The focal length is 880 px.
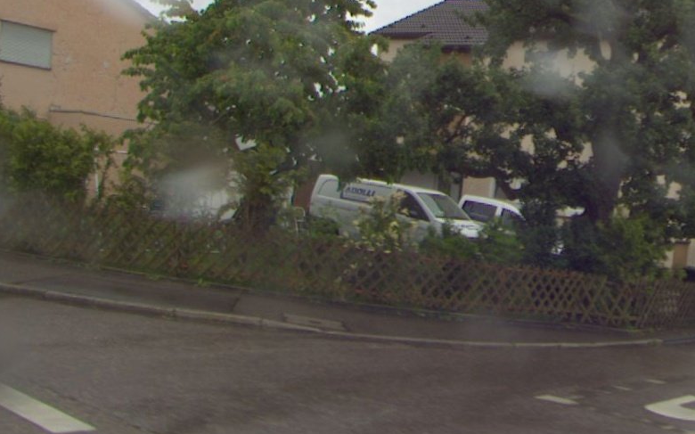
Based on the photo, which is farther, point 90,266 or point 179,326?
point 90,266

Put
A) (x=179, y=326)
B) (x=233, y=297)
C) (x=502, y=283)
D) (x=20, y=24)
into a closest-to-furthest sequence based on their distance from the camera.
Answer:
(x=179, y=326)
(x=233, y=297)
(x=502, y=283)
(x=20, y=24)

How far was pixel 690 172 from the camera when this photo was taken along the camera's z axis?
53.1 ft

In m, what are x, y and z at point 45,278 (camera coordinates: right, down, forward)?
(-3.67, 0.75, 12.04)

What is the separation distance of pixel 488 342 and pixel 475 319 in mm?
1304

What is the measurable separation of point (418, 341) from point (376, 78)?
6.33 meters

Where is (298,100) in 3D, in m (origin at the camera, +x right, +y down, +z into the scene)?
(-0.72, -1.84, 14.91)

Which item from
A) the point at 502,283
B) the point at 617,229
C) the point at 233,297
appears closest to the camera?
the point at 233,297

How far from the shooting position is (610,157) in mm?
16683

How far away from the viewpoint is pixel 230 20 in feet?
54.0

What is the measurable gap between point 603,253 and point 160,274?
695 cm

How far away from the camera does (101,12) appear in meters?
30.4

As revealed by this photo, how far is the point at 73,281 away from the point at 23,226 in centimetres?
194

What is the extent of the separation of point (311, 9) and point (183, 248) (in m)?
8.28

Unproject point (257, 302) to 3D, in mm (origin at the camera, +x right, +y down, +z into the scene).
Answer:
(-1135, 1098, 12145)

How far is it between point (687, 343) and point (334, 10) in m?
10.3

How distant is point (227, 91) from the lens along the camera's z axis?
14769 mm

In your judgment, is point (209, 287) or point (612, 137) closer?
point (209, 287)

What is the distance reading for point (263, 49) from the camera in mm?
17869

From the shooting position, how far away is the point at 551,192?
14.9m

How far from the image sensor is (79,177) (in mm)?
13699

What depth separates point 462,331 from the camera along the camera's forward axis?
12.3 metres

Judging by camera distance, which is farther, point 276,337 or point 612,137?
point 612,137
